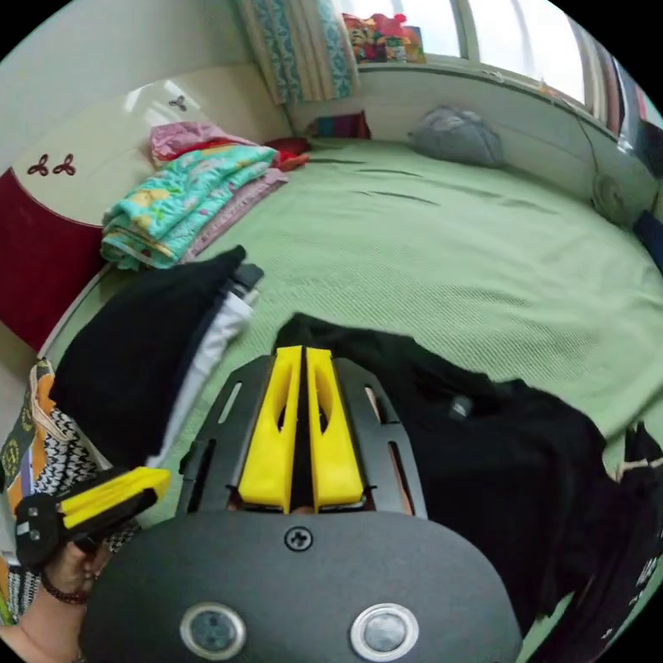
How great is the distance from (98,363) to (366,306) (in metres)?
0.428

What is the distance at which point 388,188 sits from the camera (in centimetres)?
62.7

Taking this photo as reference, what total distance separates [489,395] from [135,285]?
0.559 meters

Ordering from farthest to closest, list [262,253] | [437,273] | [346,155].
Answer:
1. [346,155]
2. [262,253]
3. [437,273]

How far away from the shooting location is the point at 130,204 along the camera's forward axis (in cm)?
42.0

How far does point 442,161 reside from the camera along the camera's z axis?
0.797 meters

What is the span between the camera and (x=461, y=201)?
1.839 ft

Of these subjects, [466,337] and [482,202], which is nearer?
[466,337]

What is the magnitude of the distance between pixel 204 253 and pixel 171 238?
95 mm

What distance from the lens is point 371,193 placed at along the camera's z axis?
0.615 meters

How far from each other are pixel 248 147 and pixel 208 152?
13.3 centimetres

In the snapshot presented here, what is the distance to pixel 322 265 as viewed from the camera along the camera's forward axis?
0.425m

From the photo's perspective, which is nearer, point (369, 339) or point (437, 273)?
point (369, 339)

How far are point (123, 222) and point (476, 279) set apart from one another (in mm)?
786

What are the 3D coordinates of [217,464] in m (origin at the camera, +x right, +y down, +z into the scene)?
(-0.034, 0.039, 0.058)

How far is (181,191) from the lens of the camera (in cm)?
49.8

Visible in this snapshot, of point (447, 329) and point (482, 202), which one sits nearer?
point (447, 329)

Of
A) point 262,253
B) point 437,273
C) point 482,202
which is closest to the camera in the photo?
point 437,273

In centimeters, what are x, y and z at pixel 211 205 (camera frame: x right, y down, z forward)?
(-30.2, -33.8, 53.4)

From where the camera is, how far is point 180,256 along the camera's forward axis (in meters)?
0.481

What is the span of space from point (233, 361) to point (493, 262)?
488 mm

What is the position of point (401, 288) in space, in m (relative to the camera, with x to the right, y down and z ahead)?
(0.110, -0.069, 0.367)

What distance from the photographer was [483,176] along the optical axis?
700 mm
